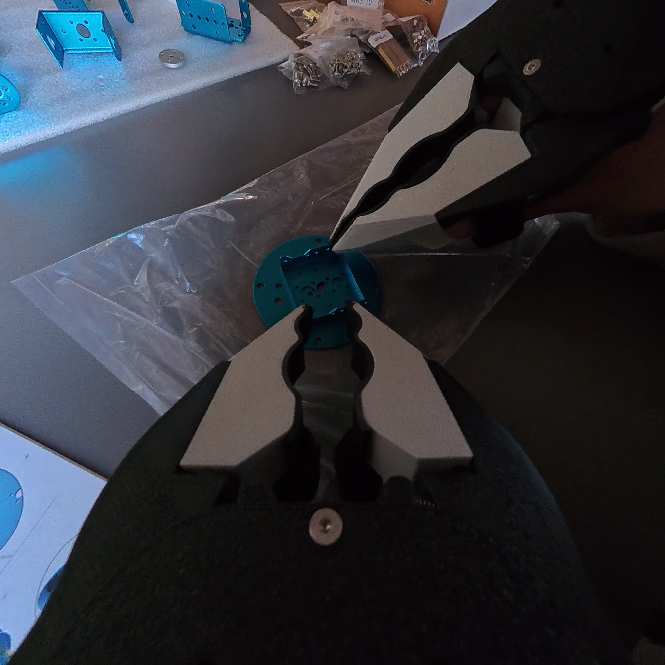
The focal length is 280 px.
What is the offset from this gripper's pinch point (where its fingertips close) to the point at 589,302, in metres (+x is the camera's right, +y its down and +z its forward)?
(0.178, -0.006, 0.040)

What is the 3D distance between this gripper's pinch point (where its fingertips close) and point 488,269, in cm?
12.0

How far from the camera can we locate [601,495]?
148 millimetres

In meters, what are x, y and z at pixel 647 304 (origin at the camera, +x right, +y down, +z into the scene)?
(0.222, -0.020, 0.197)

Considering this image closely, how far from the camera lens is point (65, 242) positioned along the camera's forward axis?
0.17 metres

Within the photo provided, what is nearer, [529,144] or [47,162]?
[529,144]

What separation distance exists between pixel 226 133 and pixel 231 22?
14.0 cm

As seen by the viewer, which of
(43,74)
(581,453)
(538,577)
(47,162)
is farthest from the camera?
(43,74)

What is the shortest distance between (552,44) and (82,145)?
10.99 inches

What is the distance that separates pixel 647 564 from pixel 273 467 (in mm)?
202

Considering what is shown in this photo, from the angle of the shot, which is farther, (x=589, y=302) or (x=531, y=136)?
(x=589, y=302)

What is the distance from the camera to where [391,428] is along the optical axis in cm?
7.2

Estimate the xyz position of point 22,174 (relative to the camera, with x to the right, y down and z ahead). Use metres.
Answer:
(-0.206, -0.105, 0.185)

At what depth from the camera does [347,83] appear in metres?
0.25

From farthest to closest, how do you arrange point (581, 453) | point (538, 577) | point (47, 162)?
1. point (47, 162)
2. point (581, 453)
3. point (538, 577)

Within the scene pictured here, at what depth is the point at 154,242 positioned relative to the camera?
0.15 metres

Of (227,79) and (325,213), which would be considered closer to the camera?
(325,213)

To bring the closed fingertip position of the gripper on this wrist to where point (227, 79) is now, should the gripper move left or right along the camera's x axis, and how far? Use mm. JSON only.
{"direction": "left", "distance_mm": 91}

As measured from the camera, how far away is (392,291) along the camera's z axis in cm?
18.1

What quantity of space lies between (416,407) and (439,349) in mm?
101

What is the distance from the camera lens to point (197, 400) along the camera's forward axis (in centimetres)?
7.9

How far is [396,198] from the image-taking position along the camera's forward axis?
0.14 m

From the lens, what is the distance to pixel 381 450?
6.9cm

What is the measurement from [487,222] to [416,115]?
65 millimetres

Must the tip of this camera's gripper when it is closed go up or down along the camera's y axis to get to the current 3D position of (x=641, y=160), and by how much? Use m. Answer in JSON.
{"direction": "up", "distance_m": 0.062}

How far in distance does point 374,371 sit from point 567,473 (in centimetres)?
14.3

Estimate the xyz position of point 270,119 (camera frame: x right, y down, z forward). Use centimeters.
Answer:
(-5.1, -17.4, 22.8)
